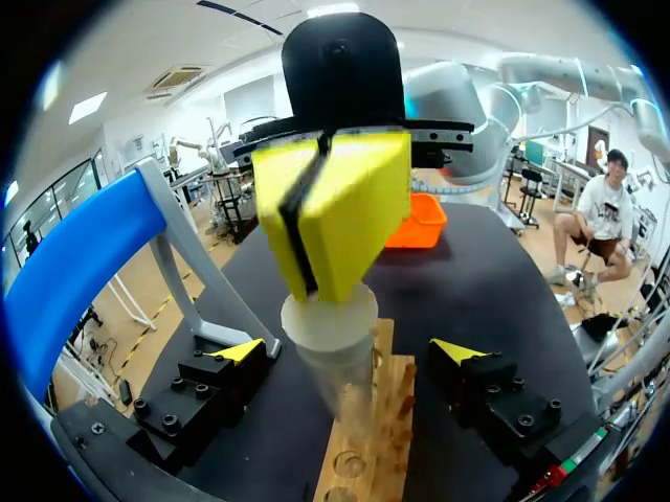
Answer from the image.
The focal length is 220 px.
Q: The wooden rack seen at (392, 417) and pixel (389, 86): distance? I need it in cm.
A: approx 26.9cm
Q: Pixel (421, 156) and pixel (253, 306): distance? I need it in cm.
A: approx 33.5cm
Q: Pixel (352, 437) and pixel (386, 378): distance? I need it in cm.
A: approx 8.1cm
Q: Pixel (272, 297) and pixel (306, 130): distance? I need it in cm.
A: approx 30.6cm
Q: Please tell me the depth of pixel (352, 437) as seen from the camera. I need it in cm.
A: Its depth is about 15.9cm.
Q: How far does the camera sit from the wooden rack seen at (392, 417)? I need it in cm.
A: It's about 18.0cm away.
